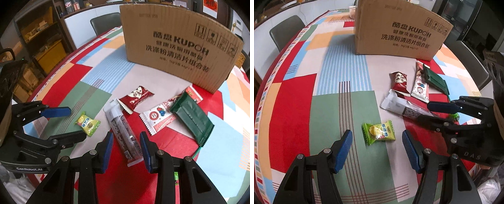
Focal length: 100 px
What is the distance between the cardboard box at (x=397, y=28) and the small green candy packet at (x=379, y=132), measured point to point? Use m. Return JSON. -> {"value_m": 0.199}
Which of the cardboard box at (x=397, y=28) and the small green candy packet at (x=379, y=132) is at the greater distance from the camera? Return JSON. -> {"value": "cardboard box"}
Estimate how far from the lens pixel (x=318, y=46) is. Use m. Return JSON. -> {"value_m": 0.216}
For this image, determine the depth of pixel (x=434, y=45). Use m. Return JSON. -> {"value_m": 0.208}
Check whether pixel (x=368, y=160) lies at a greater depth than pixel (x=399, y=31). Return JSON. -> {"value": false}
